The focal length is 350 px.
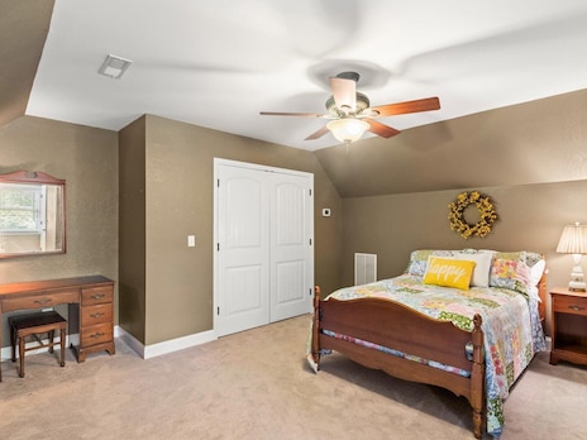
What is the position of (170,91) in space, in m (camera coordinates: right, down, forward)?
(-1.02, -1.08, 3.00)

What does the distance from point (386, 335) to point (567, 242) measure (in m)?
2.05

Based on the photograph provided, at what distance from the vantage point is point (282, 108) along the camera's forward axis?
10.8 ft

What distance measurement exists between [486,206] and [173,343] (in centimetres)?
386

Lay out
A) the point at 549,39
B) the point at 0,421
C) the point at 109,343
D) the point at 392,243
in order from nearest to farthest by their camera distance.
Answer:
1. the point at 549,39
2. the point at 0,421
3. the point at 109,343
4. the point at 392,243

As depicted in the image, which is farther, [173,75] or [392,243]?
[392,243]

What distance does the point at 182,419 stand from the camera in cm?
245

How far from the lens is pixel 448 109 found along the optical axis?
10.6 ft

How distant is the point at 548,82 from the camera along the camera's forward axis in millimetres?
2609

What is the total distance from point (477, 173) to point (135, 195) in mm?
3849

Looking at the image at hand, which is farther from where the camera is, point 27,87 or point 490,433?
point 27,87

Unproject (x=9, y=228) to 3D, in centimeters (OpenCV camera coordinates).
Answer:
(-280, 9, 363)

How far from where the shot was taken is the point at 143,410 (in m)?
2.58

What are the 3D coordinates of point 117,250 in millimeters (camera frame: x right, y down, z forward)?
(-2070, 373, 4237)

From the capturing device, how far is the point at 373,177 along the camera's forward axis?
16.1 feet

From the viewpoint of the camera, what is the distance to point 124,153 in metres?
4.10

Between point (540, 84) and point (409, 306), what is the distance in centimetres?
204

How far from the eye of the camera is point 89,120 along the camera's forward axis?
3.89 meters

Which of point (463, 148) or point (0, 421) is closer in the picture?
point (0, 421)

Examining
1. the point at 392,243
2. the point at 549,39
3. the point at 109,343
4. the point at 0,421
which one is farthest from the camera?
the point at 392,243

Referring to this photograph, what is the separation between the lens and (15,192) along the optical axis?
3.64 meters

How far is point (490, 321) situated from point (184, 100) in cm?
311

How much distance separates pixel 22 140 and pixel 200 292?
7.70 ft
